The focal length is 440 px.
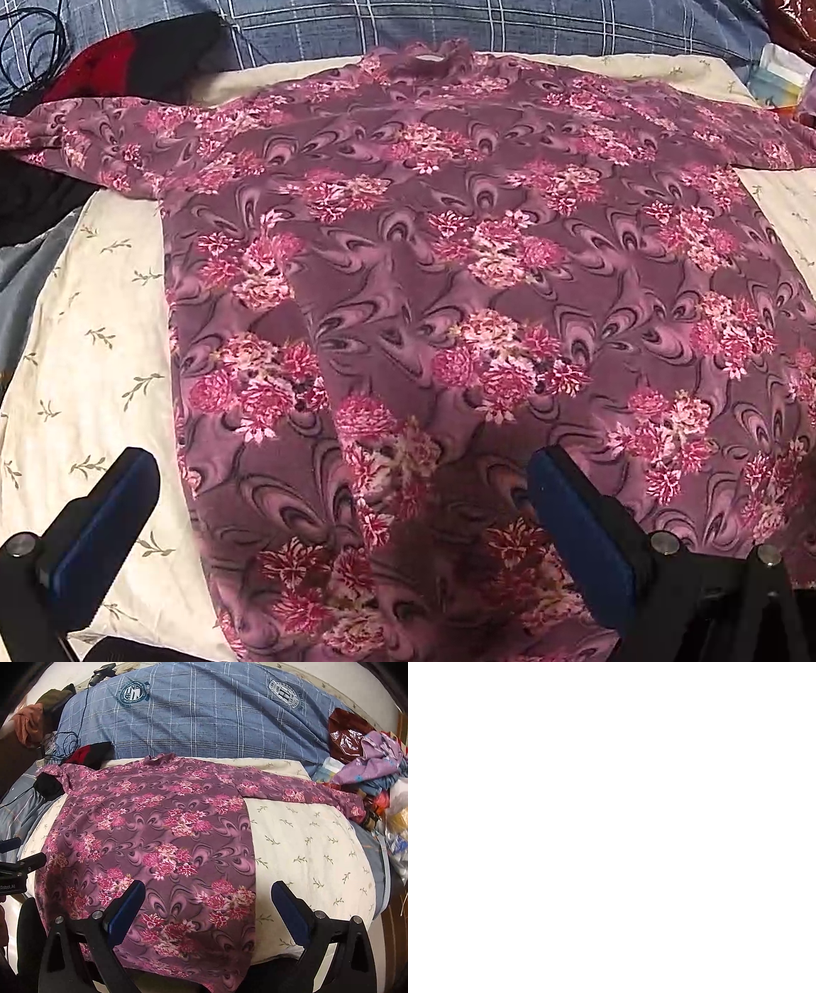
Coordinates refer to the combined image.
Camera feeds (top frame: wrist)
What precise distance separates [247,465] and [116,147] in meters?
0.290

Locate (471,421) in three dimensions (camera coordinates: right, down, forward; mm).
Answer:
(25, 35, 167)

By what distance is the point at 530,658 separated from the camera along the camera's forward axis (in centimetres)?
12.4

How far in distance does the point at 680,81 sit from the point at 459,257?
1.569ft

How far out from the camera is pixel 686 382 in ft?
0.569

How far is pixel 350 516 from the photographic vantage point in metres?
0.154

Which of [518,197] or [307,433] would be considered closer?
[307,433]

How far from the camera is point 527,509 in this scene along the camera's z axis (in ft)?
0.498

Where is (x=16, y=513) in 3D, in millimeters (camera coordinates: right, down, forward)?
(-201, 100, 144)

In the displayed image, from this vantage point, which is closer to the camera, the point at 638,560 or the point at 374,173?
the point at 638,560

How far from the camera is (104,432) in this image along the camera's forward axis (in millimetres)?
169

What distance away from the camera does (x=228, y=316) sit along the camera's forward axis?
0.192 metres

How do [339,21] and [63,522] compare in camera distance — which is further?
[339,21]

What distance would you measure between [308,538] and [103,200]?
11.70 inches

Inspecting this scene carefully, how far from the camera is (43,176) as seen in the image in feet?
0.888

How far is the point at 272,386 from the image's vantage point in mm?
175

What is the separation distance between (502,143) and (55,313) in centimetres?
31.3
